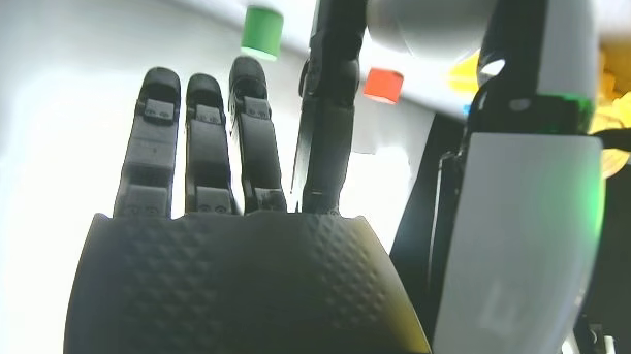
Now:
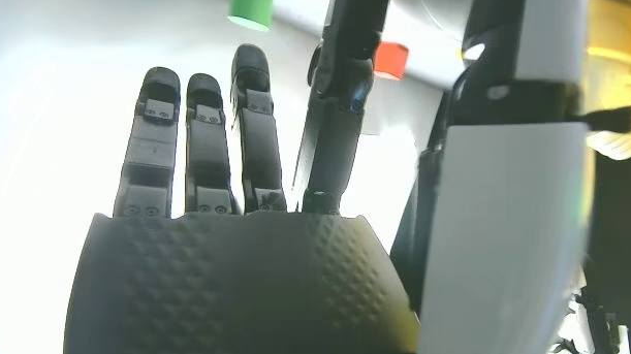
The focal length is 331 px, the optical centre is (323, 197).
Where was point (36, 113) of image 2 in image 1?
[55, 131]
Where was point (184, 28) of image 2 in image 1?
[195, 55]
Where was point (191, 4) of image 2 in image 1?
[203, 33]
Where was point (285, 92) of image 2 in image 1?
[287, 114]
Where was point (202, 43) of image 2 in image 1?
[212, 69]
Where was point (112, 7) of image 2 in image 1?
[130, 35]
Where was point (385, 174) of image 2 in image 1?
[381, 192]
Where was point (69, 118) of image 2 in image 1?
[85, 137]
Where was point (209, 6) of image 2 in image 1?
[219, 35]
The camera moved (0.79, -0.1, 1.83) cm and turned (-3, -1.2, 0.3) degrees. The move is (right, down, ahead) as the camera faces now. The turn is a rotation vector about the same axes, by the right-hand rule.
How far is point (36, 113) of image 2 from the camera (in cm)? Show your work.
Same point in image 1: (55, 131)
Lens distortion: too large to triangulate
Depth ≈ 25.3 cm
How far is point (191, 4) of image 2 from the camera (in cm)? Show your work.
Same point in image 1: (203, 33)
Lens distortion: too large to triangulate
Depth ≈ 29.2 cm
